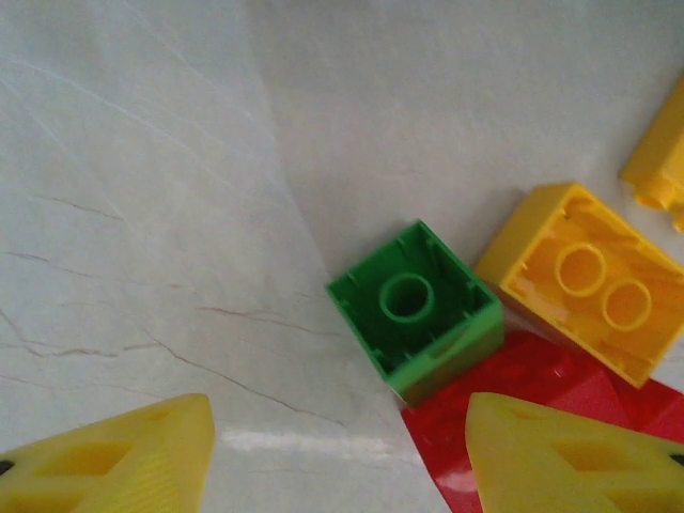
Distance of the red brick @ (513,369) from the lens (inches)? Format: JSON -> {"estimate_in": 4.3}
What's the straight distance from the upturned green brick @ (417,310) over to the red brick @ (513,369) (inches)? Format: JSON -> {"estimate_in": 1.2}
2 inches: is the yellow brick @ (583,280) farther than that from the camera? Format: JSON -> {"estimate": true}
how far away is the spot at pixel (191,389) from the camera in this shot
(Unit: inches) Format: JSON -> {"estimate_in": 4.8}
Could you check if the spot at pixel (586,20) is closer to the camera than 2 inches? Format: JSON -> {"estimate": false}
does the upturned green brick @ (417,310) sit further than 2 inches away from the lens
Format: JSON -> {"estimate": true}
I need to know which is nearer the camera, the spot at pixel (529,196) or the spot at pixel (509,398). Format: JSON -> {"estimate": "spot at pixel (509,398)"}
